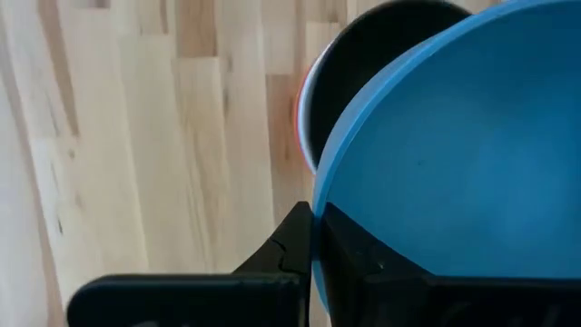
how about the spot at pixel (214, 193), is it farther than 60 cm from the camera Answer: No
how about the spot at pixel (546, 113), is it farther than 7.6 cm from the camera Answer: Yes
how about the spot at pixel (132, 69), is it farther than 10 cm from the camera Answer: Yes
how about the spot at pixel (278, 109), is it farther than 52 cm from the camera Answer: No
how about the spot at pixel (441, 65), is it farther than 20 cm from the camera Answer: No
how about the spot at pixel (385, 127), is it farther than 27 cm from the camera Answer: No
I'm wondering how far the spot at pixel (441, 65) is from the spot at pixel (278, 109). Report lengths in cm. Answer: 21.3
Compute the depth of the spot at pixel (516, 72) in camera coordinates. Report lengths in cm. Answer: 11.2
